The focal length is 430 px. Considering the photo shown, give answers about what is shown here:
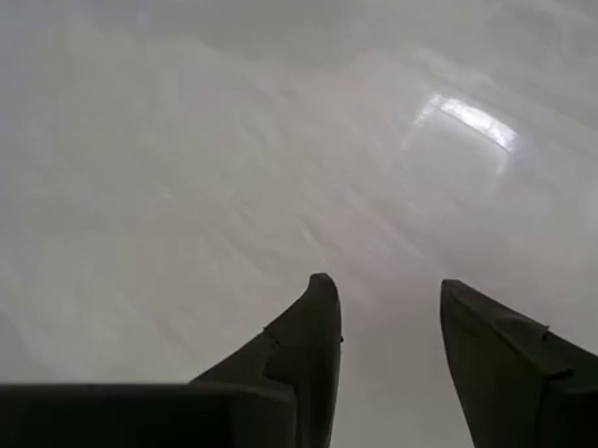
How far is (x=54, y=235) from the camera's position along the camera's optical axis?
246 mm

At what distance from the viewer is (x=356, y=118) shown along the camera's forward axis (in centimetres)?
18.5

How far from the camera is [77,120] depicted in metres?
0.244

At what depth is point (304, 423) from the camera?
2.56 inches

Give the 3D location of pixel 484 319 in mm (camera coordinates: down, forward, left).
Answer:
(18, 76, -35)

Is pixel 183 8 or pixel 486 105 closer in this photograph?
pixel 486 105

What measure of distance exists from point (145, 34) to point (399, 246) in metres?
0.172

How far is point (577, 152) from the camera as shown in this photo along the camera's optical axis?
0.494 feet

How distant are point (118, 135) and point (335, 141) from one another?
0.120 metres

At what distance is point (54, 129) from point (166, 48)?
8.1 centimetres

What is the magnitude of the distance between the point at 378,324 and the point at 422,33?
12.6 cm

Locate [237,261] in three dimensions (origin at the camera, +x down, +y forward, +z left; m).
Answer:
(0.018, 0.204, 0.028)

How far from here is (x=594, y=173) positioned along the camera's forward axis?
148mm

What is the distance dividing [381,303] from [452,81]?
9.8cm

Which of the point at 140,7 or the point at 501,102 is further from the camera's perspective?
the point at 140,7

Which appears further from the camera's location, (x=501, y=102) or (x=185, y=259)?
(x=185, y=259)

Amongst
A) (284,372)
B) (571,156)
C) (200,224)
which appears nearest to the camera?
(284,372)

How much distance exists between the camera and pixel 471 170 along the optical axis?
0.165m

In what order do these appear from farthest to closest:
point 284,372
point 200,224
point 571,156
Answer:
point 200,224 > point 571,156 > point 284,372

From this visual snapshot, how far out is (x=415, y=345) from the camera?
0.171 meters

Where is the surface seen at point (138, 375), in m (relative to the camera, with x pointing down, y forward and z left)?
(0.076, 0.222, 0.080)

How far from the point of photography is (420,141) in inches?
6.83

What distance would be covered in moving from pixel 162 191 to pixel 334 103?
9.7 centimetres
